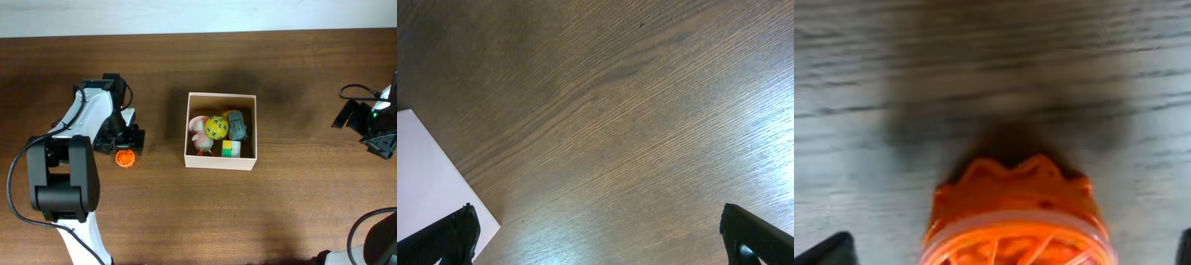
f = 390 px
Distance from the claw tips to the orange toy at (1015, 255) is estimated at 0.6 centimetres.
